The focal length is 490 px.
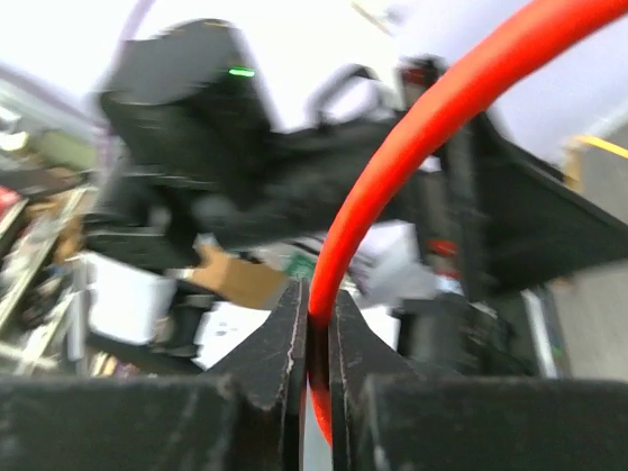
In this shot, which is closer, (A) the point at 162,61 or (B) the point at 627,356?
(A) the point at 162,61

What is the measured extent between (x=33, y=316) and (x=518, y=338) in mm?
3496

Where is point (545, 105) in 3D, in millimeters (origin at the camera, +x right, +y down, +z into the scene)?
(272, -153, 559)

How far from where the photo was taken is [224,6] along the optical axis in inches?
20.44

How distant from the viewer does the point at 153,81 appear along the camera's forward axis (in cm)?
19.5

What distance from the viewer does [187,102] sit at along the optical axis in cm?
19.0

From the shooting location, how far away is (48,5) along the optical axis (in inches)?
22.01

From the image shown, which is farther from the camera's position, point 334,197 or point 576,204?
point 334,197

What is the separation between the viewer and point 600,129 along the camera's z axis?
0.518m

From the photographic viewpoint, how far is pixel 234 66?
192 millimetres

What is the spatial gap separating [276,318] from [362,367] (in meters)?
0.033

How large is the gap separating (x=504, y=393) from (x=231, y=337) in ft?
1.494

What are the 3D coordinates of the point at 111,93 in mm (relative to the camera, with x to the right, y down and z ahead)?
(-84, -59, 204)

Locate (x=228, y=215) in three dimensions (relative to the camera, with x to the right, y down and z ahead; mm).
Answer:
(-44, -10, 251)

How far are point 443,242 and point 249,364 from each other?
160 mm

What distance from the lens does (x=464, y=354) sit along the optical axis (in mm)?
380

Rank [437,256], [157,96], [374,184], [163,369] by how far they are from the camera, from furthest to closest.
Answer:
[163,369], [437,256], [157,96], [374,184]

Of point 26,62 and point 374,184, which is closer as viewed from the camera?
point 374,184

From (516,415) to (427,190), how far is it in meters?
0.195

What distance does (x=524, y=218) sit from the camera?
0.206 m

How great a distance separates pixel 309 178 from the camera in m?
0.240

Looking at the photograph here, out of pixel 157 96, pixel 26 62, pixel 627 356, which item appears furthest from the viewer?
pixel 26 62

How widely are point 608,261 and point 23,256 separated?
3752 mm
